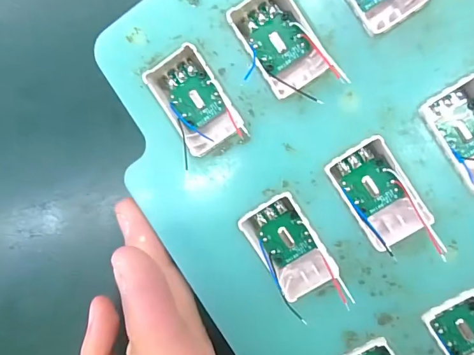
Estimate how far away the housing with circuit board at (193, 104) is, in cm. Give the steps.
Edges: (182, 44), (243, 138)
Real span ≈ 3.7 cm
Span in the image = √((243 − 182)² + (138 − 44)²) = 112 px
Focal length ≈ 390 px
Depth = focal length × real span / span in the image = 390 × 3.7 / 112 = 12.9 cm
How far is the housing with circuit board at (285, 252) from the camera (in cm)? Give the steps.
Edges: (261, 204), (315, 288)
Real span ≈ 3.3 cm
Span in the image = √((315 − 261)² + (288 − 204)²) = 100 px
Depth = focal length × real span / span in the image = 390 × 3.3 / 100 = 12.9 cm
